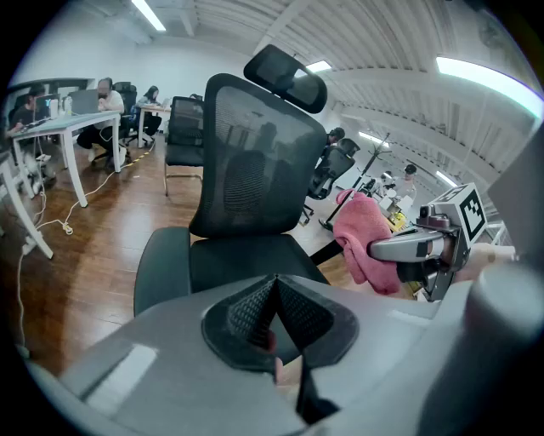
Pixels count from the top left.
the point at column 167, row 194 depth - 110.4 cm.
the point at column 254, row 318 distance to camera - 7.6 cm.
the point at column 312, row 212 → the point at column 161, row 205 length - 206.0 cm.
